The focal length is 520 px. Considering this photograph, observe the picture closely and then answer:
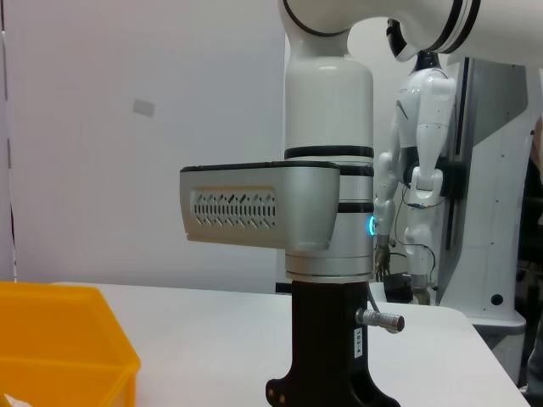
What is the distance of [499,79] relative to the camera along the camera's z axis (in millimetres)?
1785

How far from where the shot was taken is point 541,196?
8.028 ft

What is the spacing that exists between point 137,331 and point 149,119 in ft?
1.014

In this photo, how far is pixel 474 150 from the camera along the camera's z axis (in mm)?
1840

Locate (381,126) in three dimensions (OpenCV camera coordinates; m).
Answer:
(0.579, -0.395, 2.586)

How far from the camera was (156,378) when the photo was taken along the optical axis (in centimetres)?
50.6

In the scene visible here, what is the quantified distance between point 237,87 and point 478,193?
1.388 m

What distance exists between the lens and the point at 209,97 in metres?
0.748

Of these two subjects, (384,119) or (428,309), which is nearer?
(428,309)

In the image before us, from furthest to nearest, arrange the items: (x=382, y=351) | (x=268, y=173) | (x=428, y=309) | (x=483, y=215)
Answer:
(x=483, y=215)
(x=428, y=309)
(x=382, y=351)
(x=268, y=173)

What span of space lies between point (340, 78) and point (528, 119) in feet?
5.571

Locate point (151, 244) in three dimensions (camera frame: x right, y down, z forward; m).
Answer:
(-0.174, 0.060, 0.790)

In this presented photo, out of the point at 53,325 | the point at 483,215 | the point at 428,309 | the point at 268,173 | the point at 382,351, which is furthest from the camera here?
the point at 483,215

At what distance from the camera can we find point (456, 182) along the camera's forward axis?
6.184 ft

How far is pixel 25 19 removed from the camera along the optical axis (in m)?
0.726

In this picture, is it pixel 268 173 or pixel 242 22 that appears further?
pixel 242 22

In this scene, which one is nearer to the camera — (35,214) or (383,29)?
(35,214)

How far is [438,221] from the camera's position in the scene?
1.916m

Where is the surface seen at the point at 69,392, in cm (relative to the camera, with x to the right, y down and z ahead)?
(-15.4, 14.7, 40.9)

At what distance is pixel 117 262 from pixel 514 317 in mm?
1654

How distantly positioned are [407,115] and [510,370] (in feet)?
3.313

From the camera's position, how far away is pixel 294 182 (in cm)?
30.1

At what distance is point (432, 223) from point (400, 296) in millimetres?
371
